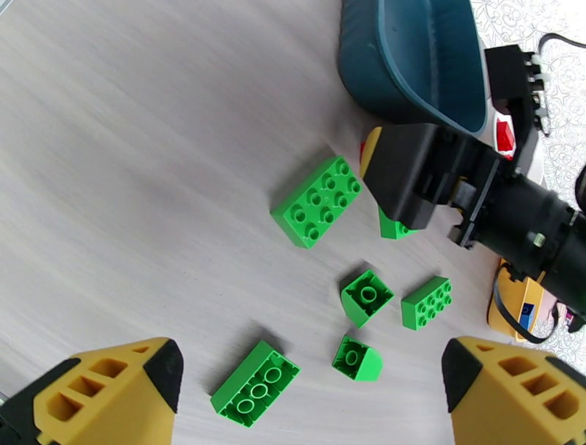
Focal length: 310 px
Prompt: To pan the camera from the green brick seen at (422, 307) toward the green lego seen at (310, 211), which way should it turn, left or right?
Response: left

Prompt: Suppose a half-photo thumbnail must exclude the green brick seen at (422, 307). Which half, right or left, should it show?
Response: left

